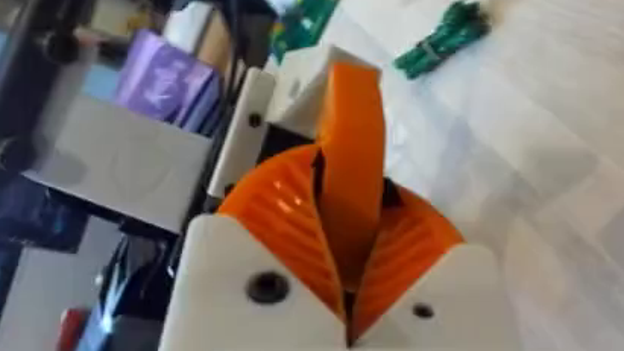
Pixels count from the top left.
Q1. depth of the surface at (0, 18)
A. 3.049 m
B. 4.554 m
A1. A

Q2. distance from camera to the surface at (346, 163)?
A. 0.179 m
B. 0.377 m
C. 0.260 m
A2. A

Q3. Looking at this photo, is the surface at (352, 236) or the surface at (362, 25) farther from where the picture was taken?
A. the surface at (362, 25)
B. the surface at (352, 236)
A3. A

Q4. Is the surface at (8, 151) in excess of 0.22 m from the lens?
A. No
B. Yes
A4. B

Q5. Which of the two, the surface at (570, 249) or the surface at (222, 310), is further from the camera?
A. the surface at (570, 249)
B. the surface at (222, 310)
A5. A

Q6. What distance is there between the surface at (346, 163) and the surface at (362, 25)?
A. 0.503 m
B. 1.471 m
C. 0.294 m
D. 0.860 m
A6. A

